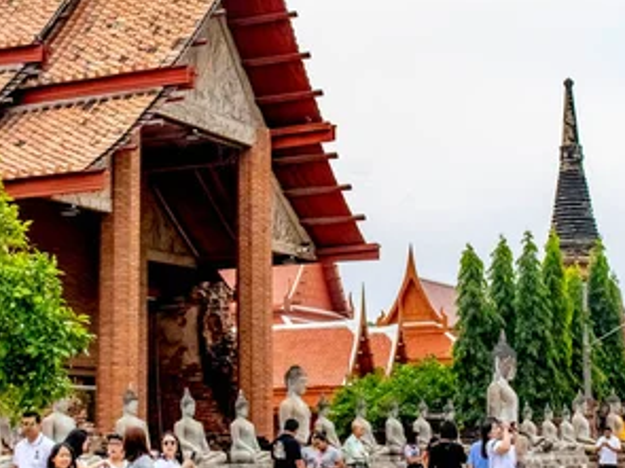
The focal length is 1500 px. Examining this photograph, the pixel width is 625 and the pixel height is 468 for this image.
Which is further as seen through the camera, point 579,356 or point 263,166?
point 579,356

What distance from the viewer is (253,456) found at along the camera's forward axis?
1763 cm

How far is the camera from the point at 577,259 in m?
59.1

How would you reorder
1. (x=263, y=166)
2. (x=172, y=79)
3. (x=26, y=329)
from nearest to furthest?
(x=26, y=329) < (x=172, y=79) < (x=263, y=166)

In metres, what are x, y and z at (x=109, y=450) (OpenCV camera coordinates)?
(-1.45, 1.54, 10.81)

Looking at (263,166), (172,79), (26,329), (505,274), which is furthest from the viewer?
(505,274)

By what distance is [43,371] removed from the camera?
7707 millimetres

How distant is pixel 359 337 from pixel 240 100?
1665 centimetres

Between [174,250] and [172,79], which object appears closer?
[172,79]

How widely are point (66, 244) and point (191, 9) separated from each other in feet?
14.9

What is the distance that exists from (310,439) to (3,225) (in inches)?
364

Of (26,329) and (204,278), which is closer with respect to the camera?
(26,329)

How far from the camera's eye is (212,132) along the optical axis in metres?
22.9

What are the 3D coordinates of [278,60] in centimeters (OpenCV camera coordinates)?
(-54, -275, 2388)

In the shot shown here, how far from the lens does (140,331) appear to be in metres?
22.8

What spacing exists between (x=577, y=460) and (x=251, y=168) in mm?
8004

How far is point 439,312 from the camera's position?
49.0 meters

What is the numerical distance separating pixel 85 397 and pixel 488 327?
17.9 meters

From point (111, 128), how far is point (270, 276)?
478 centimetres

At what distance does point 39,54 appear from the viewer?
823 inches

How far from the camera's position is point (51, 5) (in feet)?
71.0

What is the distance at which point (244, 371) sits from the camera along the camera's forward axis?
23268mm

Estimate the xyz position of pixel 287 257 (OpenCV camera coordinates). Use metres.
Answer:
(-0.44, 0.40, 26.10)
